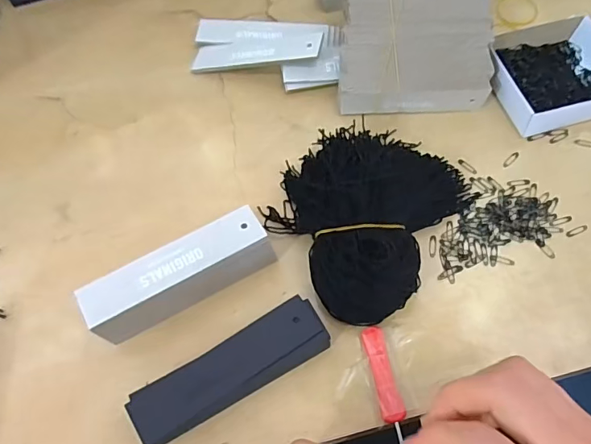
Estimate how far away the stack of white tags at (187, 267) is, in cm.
31.7
